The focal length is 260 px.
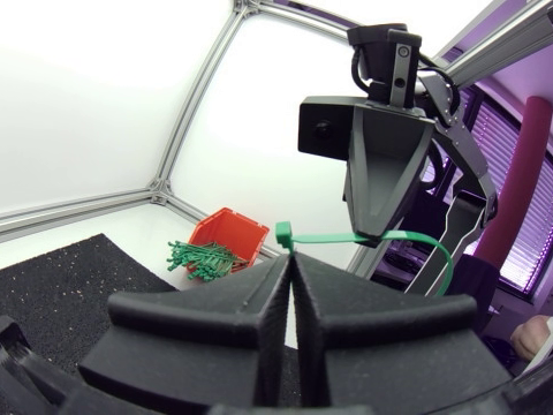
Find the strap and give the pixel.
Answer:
(422, 236)

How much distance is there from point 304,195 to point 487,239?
6.639ft

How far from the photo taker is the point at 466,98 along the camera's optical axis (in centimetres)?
195.9

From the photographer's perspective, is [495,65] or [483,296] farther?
[483,296]

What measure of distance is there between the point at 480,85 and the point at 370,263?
2470mm

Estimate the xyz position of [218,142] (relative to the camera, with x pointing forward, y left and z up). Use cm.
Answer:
(82.3, 19.2, 21.1)

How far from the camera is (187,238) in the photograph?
722mm

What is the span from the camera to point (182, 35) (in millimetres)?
581

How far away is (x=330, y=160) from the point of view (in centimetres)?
77.4

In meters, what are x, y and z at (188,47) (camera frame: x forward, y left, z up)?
(0.639, 0.270, 0.466)

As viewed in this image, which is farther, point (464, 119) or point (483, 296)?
point (464, 119)

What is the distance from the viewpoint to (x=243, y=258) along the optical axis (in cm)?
73.7

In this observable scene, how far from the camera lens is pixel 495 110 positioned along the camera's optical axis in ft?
6.425

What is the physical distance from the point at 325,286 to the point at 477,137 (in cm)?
306.4

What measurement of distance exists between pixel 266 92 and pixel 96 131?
0.520 m

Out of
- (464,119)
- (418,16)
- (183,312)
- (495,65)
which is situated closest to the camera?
(183,312)

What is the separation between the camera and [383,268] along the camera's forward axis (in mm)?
1331

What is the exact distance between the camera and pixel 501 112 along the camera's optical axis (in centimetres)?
194.3
